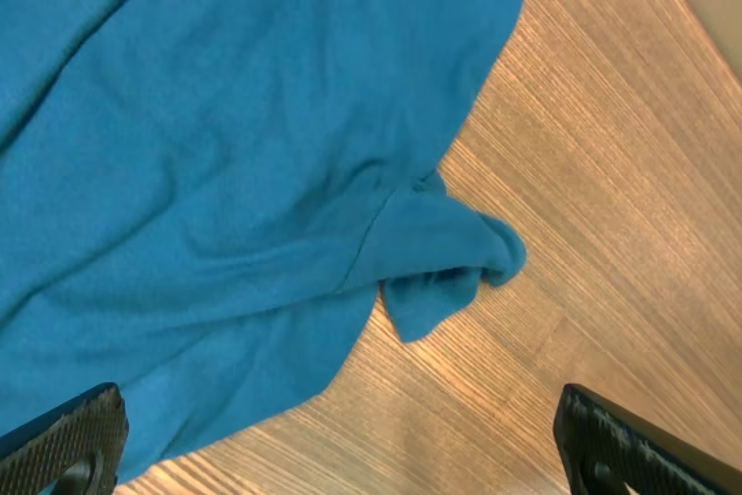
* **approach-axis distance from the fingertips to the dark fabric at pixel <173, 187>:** 5.8 inches
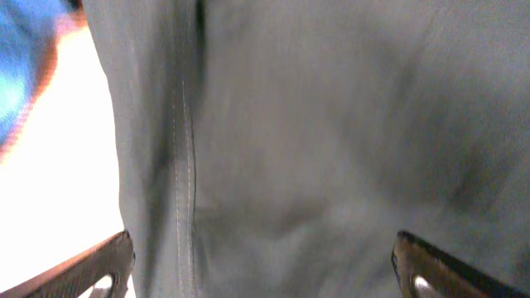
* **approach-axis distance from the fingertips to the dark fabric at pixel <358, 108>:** 2.4 inches
